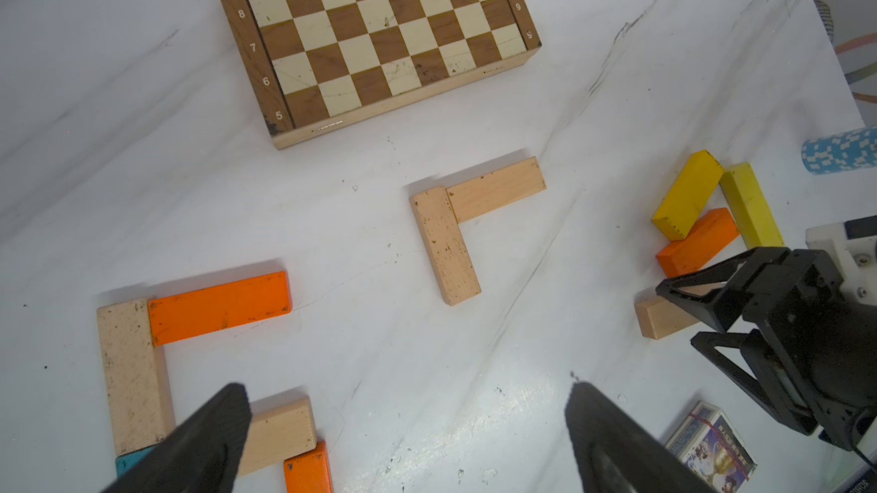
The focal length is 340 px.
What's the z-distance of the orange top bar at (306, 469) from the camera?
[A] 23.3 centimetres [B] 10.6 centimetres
A
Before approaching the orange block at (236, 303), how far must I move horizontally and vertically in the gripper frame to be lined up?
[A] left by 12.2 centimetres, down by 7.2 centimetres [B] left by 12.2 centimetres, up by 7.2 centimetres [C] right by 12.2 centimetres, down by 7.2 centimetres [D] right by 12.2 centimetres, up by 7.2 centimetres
A
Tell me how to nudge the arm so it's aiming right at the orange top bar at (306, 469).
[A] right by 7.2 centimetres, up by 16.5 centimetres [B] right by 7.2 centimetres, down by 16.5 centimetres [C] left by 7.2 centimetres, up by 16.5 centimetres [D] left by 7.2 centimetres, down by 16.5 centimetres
D
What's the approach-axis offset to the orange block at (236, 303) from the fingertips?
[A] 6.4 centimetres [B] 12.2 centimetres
B
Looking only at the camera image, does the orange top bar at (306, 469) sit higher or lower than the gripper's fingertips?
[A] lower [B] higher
A
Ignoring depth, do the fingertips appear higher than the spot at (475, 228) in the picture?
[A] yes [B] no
B
